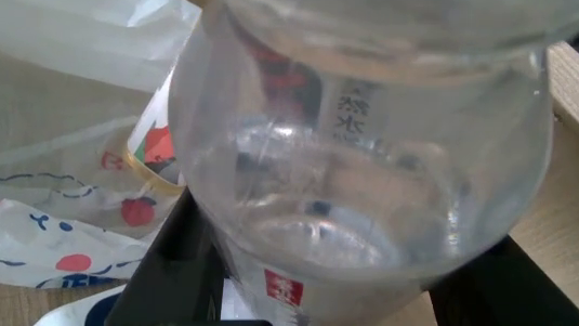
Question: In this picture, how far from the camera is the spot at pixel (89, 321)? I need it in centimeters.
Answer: 14.7 centimetres

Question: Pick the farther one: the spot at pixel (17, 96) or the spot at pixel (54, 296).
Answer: the spot at pixel (17, 96)

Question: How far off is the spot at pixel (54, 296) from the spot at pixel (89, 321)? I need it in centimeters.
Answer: 6.3 centimetres

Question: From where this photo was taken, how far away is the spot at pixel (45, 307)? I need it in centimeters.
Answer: 18.9 centimetres

